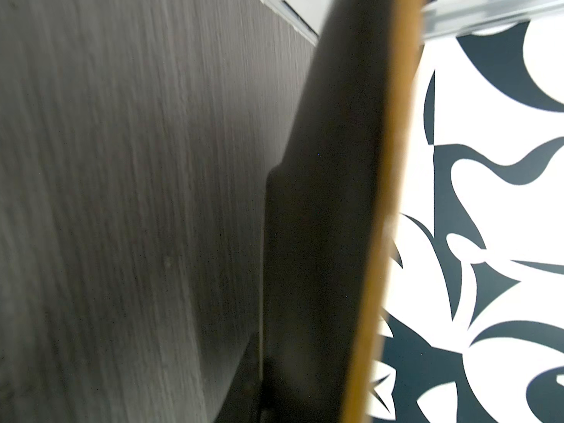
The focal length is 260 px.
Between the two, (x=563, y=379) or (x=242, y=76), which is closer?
(x=242, y=76)

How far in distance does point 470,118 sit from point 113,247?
1.507 ft

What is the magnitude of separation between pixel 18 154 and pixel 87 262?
0.036 m

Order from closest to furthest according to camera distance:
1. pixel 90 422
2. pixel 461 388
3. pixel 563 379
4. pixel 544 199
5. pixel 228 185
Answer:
pixel 90 422, pixel 228 185, pixel 544 199, pixel 563 379, pixel 461 388

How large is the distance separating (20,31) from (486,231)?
0.511m

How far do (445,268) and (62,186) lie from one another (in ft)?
1.636

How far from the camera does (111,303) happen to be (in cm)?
9.7

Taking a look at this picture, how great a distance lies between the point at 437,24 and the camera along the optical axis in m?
0.347

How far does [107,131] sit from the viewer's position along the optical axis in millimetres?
92

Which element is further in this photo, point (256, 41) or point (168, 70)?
point (256, 41)

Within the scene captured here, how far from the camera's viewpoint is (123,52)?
0.095 metres

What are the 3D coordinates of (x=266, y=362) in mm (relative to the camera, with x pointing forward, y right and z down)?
(78, -5, 41)

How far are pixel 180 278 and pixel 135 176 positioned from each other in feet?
0.160

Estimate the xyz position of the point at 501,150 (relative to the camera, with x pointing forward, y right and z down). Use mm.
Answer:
(365, 313, -82)

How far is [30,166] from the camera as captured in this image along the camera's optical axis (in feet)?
0.244

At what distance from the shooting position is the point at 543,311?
38.6 centimetres

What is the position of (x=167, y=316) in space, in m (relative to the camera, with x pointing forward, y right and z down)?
(0.119, -0.052, 0.044)

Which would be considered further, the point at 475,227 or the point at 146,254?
the point at 475,227

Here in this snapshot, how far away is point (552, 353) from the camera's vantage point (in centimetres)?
39.3

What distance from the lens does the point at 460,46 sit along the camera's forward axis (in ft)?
1.180

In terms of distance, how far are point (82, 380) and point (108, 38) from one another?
0.367ft

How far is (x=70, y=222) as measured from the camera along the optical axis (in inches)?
3.31

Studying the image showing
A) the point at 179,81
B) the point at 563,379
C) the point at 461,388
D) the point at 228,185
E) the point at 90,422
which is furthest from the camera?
the point at 461,388
